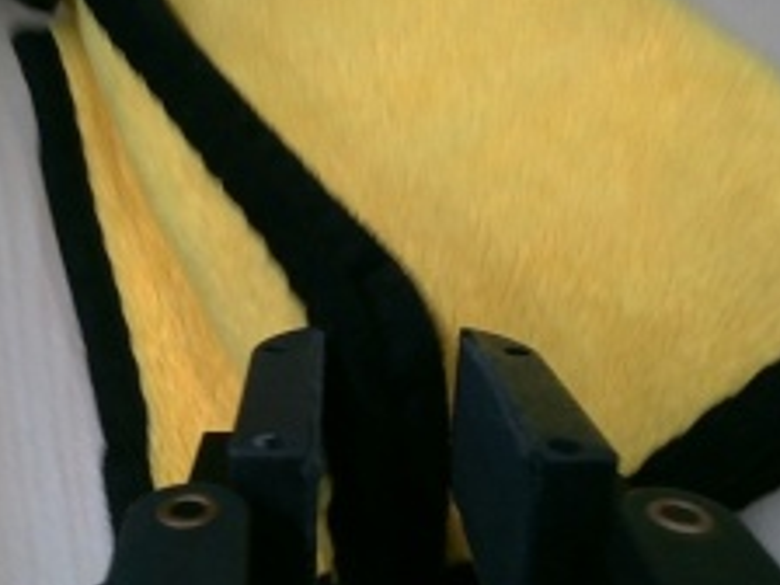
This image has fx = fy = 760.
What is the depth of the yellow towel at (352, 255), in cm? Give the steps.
Physical span: about 15.7 cm
Opposite edges: (97, 380), (754, 59)
Apparent span = sqrt((754 - 97)^2 + (380 - 59)^2) = 731 px
Depth = focal length * physical span / apparent span = 760 * 15.7 / 731 = 16.3 cm
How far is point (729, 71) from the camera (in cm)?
16.3
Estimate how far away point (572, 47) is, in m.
0.17
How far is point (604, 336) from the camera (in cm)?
12.7
